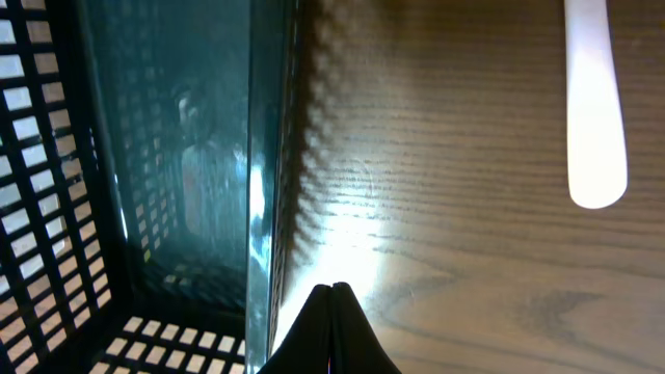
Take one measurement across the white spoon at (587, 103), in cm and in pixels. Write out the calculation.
Real span: about 2.0 cm
Edge pixels: (568, 104), (619, 103)
Apparent span = sqrt((619 - 568)^2 + (104 - 103)^2) = 51 px
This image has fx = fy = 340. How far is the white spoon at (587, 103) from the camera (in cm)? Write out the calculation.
Distance from the camera = focal length * real span / apparent span = 340 * 2.0 / 51 = 13.3 cm
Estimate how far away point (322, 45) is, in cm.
14.7
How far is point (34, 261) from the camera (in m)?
0.160
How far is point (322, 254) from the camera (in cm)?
19.5
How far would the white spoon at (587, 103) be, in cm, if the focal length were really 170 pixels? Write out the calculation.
Distance from the camera = focal length * real span / apparent span = 170 * 2.0 / 51 = 6.7 cm
